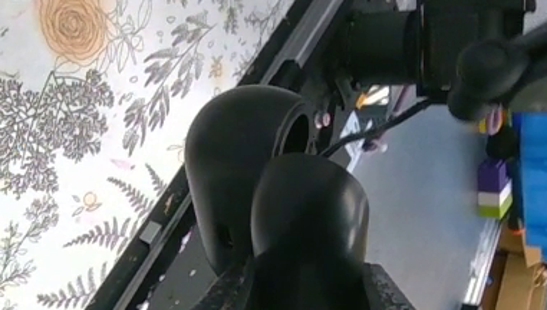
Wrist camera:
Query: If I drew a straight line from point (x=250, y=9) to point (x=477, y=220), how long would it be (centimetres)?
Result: Just about 58.3cm.
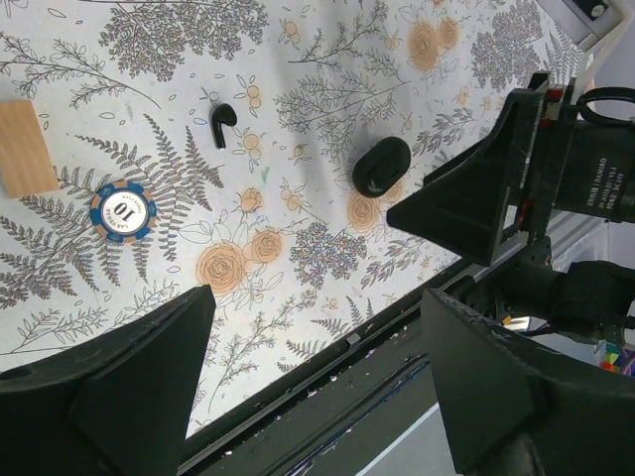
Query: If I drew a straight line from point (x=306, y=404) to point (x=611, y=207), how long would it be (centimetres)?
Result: Just about 28.8cm.
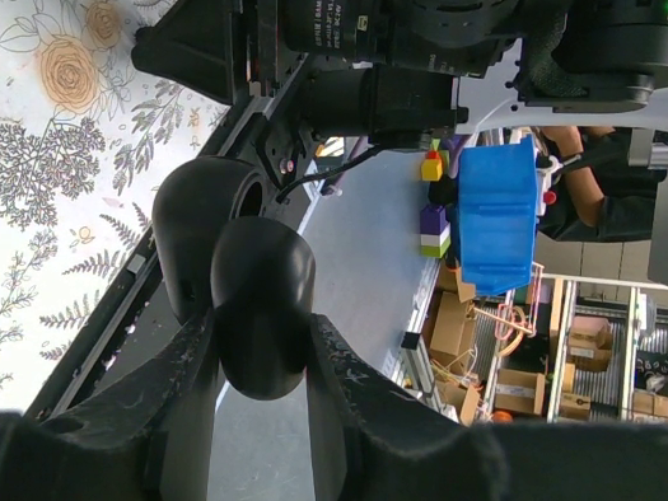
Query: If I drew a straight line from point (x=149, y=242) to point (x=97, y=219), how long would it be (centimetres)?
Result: Just about 5.0cm.
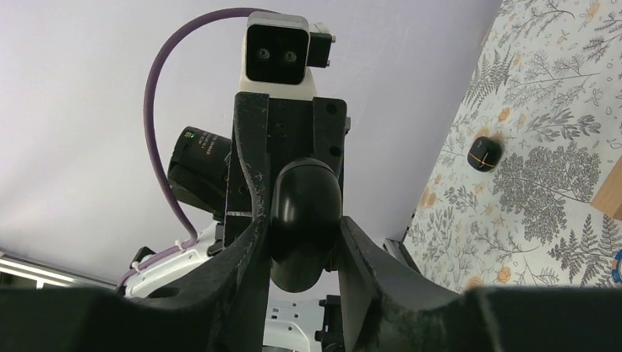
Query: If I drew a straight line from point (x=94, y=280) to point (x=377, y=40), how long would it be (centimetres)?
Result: Just about 80.6cm.
